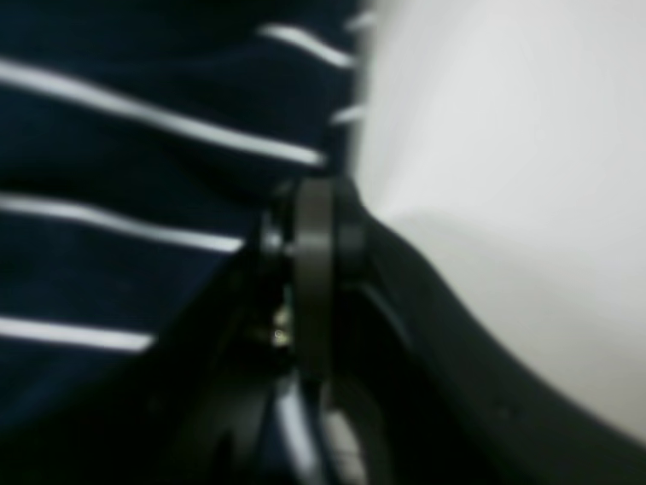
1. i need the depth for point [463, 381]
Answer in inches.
approximately 2.4 inches
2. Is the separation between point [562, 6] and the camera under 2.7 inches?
nope
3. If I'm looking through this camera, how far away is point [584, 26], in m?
approximately 0.110 meters
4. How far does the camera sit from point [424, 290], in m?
approximately 0.078 meters
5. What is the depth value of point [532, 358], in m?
approximately 0.104 meters
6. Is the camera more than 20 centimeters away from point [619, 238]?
nope
